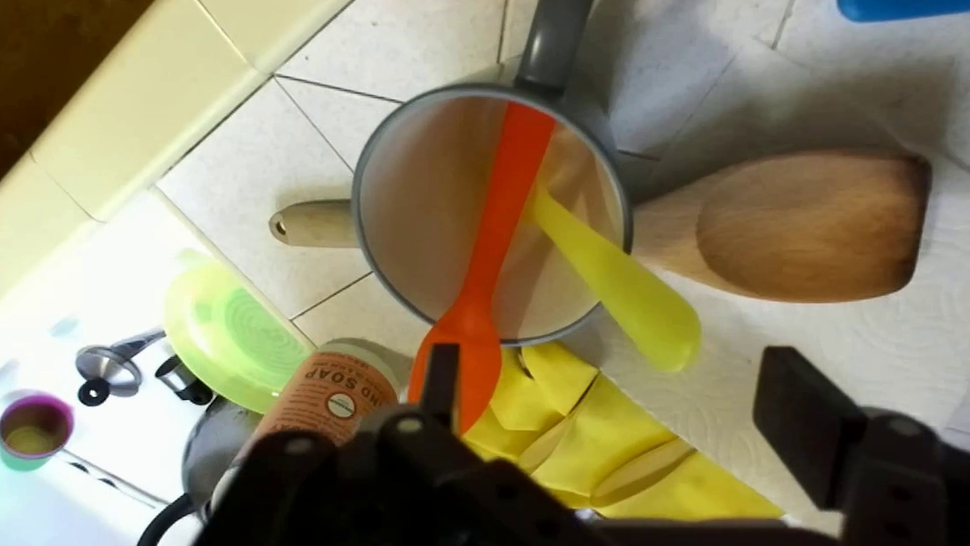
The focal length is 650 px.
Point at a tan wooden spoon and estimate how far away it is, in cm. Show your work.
Pixel: (791, 229)
Opposite edges: (781, 156), (781, 300)
Size in the image = 300 - 156 = 144 px
Actual size ~ 6.1 cm
Distance from the camera = focal length * actual size / size in the image = 650 * 6.1 / 144 = 27.5 cm
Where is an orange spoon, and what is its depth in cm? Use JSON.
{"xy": [464, 327], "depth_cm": 23.9}
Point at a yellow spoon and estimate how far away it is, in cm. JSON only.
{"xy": [653, 313], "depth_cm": 17.3}
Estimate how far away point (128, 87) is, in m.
0.330
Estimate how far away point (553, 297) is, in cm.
24.3
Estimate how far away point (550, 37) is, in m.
0.191
